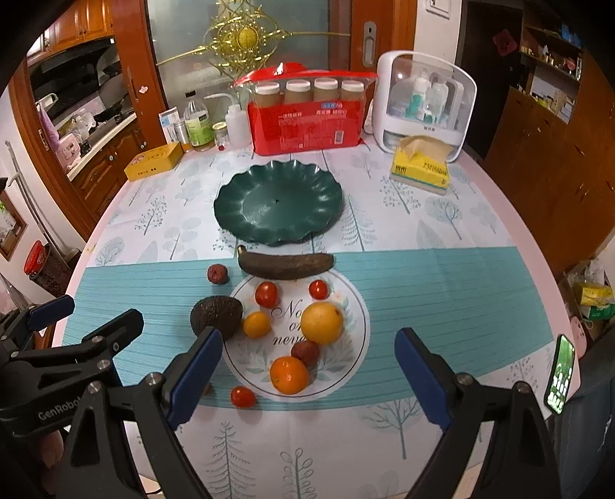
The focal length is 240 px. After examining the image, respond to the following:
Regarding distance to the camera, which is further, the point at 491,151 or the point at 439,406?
the point at 491,151

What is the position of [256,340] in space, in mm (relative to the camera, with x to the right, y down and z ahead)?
(-69, 100, 291)

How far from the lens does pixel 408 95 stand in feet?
1.604

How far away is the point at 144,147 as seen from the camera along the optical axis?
1418 mm

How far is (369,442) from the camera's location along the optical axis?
211 mm

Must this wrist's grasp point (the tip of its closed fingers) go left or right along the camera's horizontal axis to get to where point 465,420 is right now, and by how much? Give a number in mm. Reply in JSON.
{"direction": "right", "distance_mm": 49}

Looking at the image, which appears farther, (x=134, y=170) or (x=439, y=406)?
(x=134, y=170)

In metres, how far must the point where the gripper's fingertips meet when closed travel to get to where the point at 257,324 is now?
0.166

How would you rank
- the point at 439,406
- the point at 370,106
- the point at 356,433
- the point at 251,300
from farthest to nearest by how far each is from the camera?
the point at 370,106
the point at 251,300
the point at 356,433
the point at 439,406

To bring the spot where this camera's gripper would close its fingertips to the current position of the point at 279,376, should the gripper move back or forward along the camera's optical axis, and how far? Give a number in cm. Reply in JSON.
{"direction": "forward", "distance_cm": 10.2}

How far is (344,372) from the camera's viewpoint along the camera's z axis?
0.265m

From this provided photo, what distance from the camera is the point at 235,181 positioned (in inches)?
17.99

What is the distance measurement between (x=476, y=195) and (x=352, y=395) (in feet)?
1.801

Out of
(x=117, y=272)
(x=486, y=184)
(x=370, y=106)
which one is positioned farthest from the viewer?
(x=370, y=106)

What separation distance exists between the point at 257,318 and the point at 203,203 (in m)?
0.306

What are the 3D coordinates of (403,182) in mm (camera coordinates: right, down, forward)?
(215, -185, 479)

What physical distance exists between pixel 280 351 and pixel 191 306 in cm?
15.3

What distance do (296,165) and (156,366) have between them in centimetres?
46.7

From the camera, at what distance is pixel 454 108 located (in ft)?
1.374

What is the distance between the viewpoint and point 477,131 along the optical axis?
1.834 metres

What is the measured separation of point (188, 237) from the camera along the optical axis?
1.305 ft

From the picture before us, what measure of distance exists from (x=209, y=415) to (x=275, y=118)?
22.31 inches

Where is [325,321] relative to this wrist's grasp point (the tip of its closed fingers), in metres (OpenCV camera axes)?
(0.018, 0.029, 0.130)

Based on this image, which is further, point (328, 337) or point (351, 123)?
point (351, 123)

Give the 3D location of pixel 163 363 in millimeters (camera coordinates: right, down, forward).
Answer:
(-206, 141, 265)

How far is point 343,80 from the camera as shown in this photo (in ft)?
1.374

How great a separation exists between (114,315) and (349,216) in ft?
1.532
